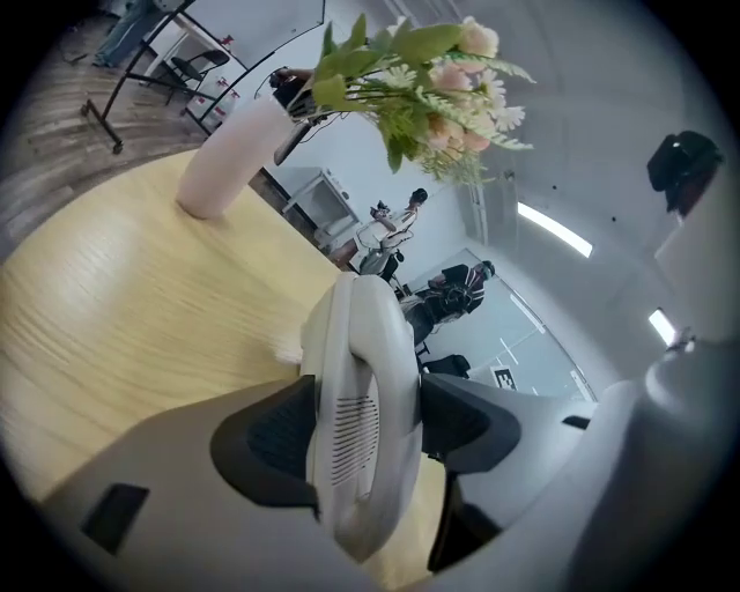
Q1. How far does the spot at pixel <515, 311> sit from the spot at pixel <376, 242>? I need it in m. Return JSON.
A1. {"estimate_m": 2.71}

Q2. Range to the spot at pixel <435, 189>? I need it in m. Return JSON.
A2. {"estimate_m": 2.93}

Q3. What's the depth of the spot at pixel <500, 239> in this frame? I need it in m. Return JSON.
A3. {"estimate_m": 3.39}

